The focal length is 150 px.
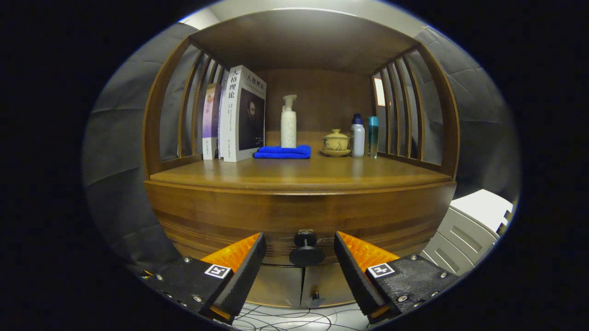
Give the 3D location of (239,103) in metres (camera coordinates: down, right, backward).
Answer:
(-0.172, -0.131, -0.281)

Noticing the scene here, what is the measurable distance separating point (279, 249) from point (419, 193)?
215mm

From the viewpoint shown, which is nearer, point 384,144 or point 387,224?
point 387,224

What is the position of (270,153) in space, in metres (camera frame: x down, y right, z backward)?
(-0.049, -0.068, -0.355)

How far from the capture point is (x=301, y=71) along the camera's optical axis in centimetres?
43.2

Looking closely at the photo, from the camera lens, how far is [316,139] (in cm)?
49.4

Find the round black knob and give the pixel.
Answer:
[306, 252]

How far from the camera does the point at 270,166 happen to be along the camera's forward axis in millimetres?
264

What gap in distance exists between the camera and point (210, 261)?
77 mm

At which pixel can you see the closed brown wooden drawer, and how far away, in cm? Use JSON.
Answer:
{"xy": [221, 216], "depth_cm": 16.2}

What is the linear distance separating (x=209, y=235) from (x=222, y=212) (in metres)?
0.057

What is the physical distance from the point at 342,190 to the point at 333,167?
0.106 m

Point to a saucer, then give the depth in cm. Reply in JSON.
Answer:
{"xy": [336, 153], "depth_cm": 38.3}

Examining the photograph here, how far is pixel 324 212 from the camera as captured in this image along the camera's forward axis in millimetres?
163

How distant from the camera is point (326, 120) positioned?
481 millimetres

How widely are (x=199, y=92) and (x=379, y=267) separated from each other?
0.469 metres

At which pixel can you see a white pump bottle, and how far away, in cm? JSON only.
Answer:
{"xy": [288, 123], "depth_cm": 37.9}

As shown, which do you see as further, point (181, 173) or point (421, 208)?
point (181, 173)

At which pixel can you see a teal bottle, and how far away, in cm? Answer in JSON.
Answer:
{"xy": [372, 135], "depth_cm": 40.4}

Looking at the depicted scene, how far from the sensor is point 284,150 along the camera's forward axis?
1.172 ft

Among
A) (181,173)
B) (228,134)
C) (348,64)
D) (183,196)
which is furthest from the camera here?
(348,64)

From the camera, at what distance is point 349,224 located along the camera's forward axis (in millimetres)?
167

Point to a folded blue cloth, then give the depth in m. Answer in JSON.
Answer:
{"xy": [283, 152], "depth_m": 0.357}
